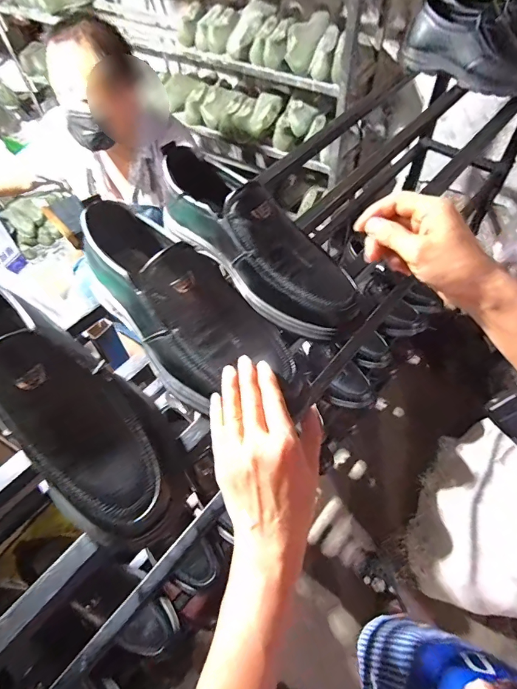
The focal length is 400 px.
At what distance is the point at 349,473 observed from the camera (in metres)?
1.313

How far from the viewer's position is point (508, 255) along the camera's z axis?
1143 mm

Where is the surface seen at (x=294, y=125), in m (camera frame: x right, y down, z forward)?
(0.115, -0.679, 1.292)

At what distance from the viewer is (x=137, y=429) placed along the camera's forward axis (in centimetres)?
32.3

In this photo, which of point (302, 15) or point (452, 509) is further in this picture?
point (302, 15)

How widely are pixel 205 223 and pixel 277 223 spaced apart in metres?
0.079

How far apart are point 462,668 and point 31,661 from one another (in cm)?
57.1

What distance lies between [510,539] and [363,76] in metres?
1.295

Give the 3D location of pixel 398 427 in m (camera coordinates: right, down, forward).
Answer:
(0.537, 0.318, 1.484)

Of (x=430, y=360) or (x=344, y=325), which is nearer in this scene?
(x=344, y=325)

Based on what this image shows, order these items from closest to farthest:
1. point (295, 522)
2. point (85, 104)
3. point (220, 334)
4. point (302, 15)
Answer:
point (295, 522) → point (220, 334) → point (85, 104) → point (302, 15)

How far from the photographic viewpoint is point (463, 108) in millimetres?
1088

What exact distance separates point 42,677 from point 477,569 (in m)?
0.970

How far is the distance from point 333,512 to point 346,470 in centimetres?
14.2

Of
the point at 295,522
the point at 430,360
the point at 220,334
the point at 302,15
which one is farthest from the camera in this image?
the point at 430,360

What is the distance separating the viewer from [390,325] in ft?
3.201

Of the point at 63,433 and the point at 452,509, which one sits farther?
the point at 452,509

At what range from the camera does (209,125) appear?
1.408m

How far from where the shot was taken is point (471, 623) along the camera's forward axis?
1060mm

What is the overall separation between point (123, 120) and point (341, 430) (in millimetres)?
1025

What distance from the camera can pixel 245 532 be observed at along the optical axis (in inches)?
10.70

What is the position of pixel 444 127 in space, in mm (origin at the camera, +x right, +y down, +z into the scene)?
(534, -616, 1165)

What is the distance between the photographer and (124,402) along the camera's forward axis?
0.337 meters
